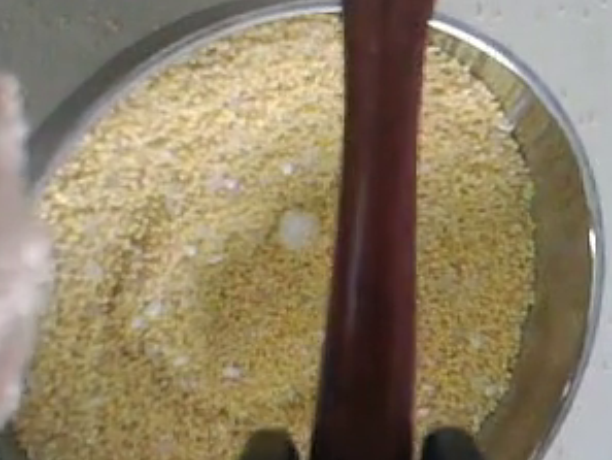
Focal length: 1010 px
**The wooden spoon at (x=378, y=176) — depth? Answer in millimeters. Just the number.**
106

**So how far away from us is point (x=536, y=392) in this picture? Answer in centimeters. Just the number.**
23.2

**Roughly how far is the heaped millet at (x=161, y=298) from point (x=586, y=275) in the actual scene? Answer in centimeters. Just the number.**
9.2

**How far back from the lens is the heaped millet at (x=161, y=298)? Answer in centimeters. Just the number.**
21.1

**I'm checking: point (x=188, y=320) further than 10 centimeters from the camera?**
Yes

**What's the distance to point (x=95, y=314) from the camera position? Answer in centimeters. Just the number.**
20.4

